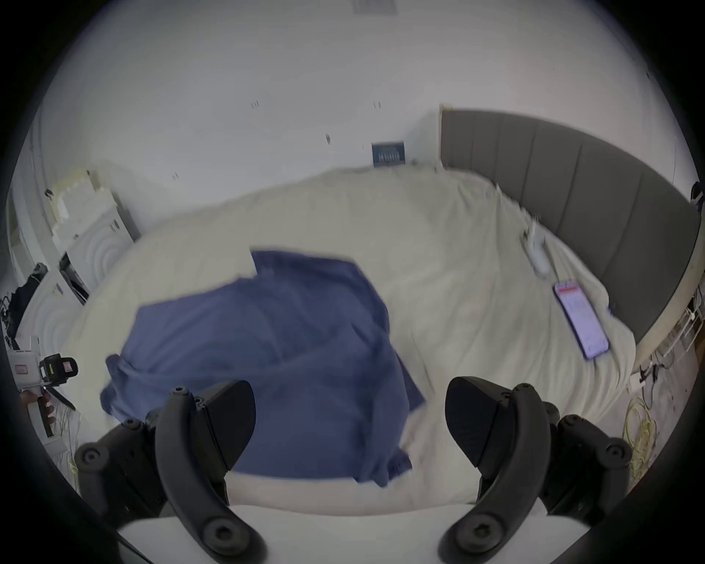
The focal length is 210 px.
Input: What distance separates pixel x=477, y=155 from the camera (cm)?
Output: Roughly 60.0 cm.
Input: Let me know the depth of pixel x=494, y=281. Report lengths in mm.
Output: The depth is 326 mm.
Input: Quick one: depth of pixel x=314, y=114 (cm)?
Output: Somewhere near 81.5 cm.
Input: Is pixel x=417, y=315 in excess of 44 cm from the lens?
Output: No.
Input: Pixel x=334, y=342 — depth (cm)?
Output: I'd say 25.0 cm.
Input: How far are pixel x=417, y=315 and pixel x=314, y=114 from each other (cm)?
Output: Around 106.6 cm, point to point.
